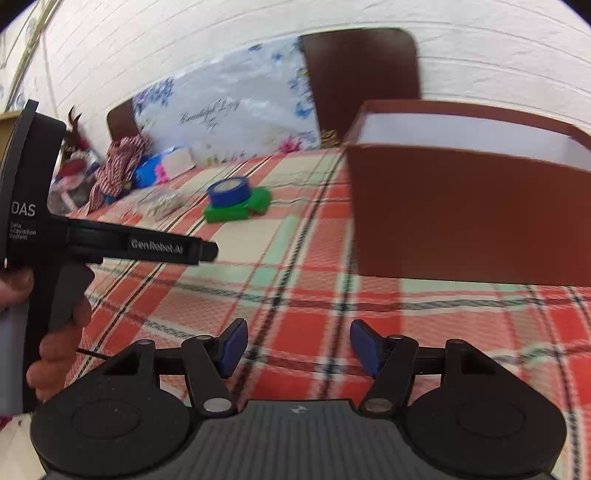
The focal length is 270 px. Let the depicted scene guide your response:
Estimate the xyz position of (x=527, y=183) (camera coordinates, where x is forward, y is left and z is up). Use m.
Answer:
(0.115, -0.133, 0.045)

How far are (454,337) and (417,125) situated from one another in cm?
24.0

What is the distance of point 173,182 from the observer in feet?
1.764

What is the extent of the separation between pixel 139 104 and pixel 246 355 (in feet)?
2.352

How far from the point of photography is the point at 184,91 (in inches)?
19.69

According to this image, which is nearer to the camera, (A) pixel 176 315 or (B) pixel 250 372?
(B) pixel 250 372

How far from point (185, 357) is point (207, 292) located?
0.508 feet

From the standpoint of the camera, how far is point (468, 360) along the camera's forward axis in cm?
7.4

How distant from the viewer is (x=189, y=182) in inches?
19.67

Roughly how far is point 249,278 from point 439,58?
0.503 meters

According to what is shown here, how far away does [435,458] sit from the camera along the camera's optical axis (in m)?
0.037

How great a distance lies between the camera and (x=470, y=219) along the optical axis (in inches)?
5.78

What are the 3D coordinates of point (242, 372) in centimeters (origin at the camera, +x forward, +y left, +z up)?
(15.7, 3.6, -7.0)

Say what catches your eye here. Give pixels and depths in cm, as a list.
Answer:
- roll (229, 191): 31.5 cm
- box (469, 218): 14.7 cm

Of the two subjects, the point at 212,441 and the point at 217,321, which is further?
the point at 217,321

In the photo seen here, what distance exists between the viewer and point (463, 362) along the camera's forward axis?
75 mm

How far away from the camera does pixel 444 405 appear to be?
52 millimetres
